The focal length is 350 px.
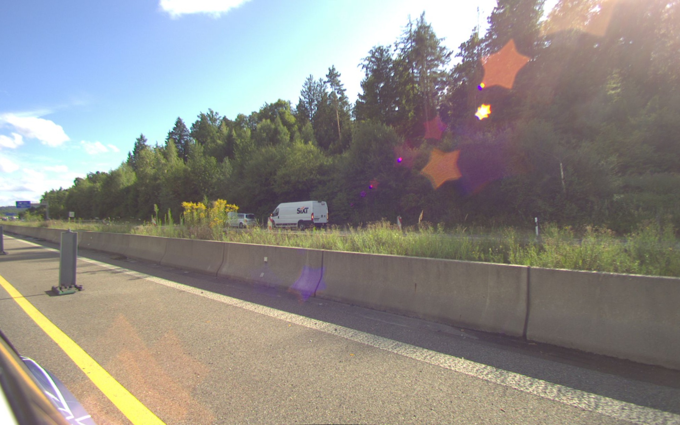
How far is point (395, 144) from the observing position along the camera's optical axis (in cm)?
3242

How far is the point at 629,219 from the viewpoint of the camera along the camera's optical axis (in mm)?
20296

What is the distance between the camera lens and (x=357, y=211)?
113 feet

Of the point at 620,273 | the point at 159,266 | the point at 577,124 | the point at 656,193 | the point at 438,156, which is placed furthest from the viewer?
the point at 577,124

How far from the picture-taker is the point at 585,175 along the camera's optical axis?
23.0m

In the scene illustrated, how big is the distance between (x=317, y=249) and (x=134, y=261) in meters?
8.61

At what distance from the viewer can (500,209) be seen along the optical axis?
2559 centimetres

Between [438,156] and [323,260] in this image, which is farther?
[438,156]

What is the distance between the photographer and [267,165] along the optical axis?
142 ft

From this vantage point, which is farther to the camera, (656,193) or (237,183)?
(237,183)

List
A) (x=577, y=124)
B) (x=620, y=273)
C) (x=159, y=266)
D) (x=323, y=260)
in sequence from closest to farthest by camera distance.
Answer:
(x=620, y=273), (x=323, y=260), (x=159, y=266), (x=577, y=124)

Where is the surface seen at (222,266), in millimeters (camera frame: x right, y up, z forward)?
(-2794, -1326, 8782)

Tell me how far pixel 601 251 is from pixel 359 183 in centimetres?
2929

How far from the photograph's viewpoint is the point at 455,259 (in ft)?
16.3

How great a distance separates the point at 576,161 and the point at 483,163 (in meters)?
5.90

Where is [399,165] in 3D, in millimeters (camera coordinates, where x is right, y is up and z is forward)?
(5690, 3903, 31006)

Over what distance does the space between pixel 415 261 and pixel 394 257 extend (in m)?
0.39

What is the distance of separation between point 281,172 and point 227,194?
39.5 feet

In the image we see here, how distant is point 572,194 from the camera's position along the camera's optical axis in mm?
22635

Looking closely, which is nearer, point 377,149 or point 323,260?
point 323,260

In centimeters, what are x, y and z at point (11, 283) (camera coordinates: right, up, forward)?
(-755, -164, 826)

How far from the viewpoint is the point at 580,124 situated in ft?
143

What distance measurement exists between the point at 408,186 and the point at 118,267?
24.0 meters
